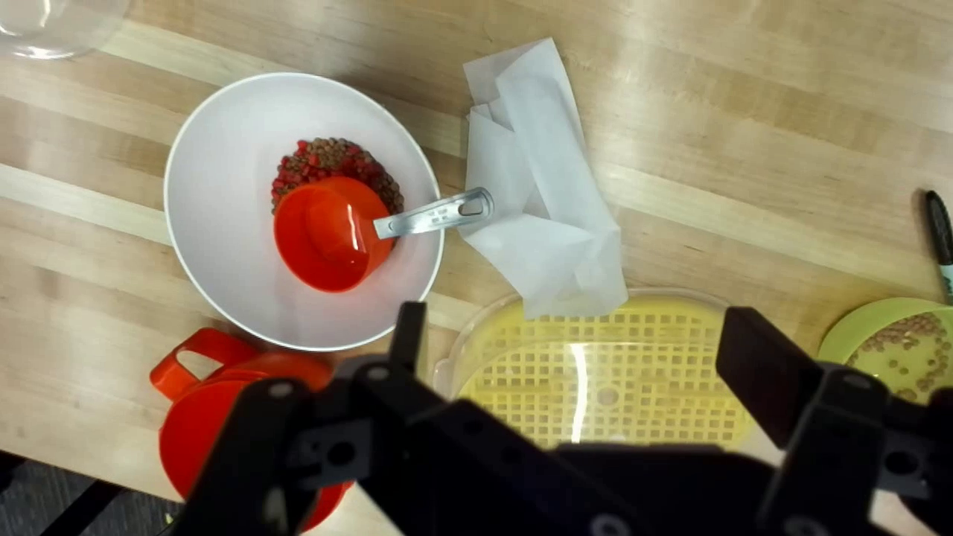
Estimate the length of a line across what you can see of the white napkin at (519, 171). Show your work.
Physical span ≈ 18.3 cm
Edges: (481, 59), (569, 315)
Apparent span = √((569 − 481)² + (315 − 59)²) = 271 px
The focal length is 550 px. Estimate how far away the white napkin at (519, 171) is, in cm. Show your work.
Distance = focal length × physical span / apparent span = 550 × 18.3 / 271 = 37.1 cm
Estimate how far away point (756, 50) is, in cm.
34.6
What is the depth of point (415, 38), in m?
0.360
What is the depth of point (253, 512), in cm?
7.7
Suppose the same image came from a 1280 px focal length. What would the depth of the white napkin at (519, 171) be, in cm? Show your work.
Distance = focal length × physical span / apparent span = 1280 × 18.3 / 271 = 86.4 cm
